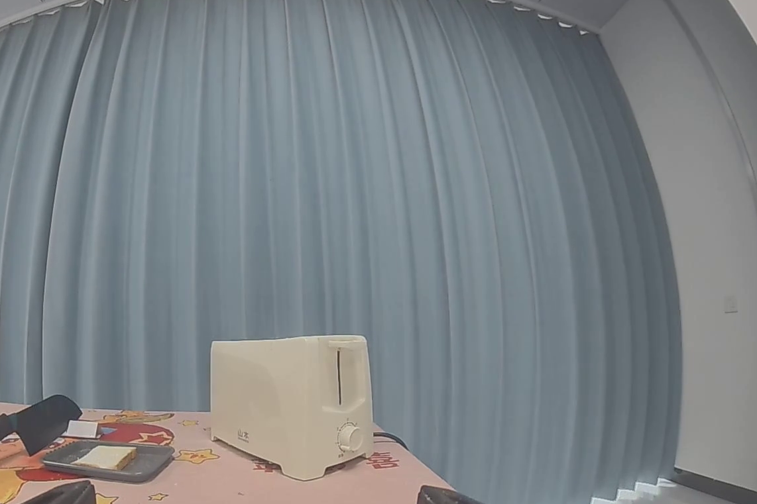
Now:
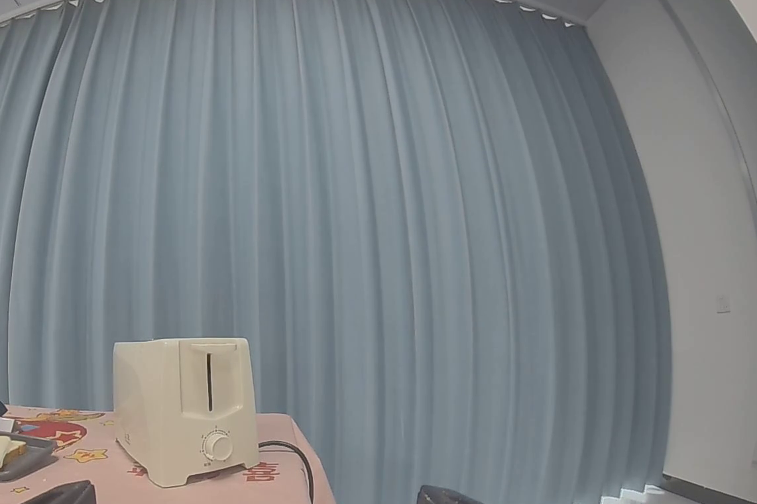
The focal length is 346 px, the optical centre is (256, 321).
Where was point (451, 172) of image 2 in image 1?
[480, 177]
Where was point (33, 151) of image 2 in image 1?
[65, 150]
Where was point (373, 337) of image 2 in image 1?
[411, 336]
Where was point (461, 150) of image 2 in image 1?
[489, 155]
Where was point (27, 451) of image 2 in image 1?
[139, 455]
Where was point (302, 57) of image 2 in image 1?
[336, 62]
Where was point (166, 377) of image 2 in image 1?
[309, 372]
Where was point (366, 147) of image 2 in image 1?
[400, 152]
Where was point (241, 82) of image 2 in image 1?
[277, 85]
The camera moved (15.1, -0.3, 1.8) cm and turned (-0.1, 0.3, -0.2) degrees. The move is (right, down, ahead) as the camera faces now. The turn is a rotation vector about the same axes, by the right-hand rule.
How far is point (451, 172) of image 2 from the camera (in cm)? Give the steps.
Same point in image 1: (480, 177)
Lens distortion: too large to triangulate
Depth by eye ≈ 125.3 cm
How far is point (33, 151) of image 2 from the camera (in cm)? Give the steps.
Same point in image 1: (65, 150)
Lens distortion: too large to triangulate
Depth by eye ≈ 129.1 cm
